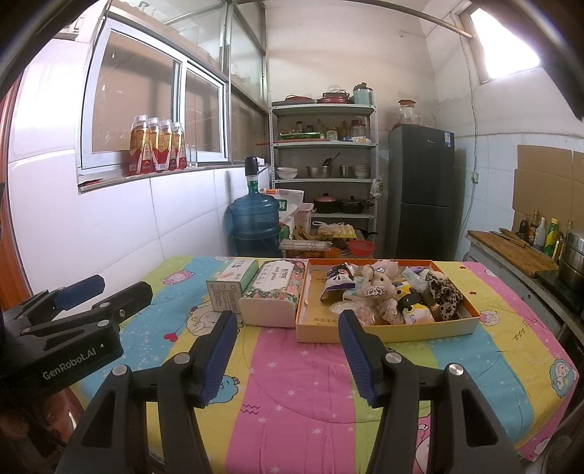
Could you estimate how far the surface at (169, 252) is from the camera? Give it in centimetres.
approx. 67.3cm
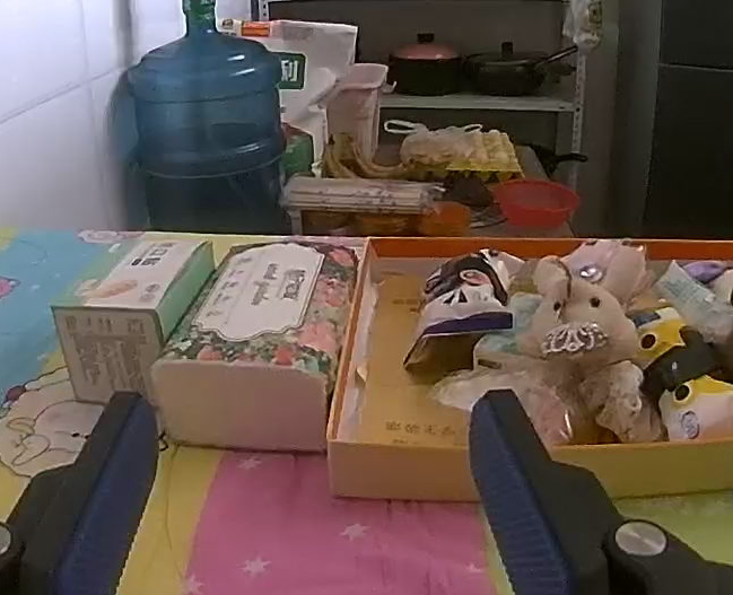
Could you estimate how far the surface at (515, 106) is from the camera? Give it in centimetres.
approx. 205.6cm
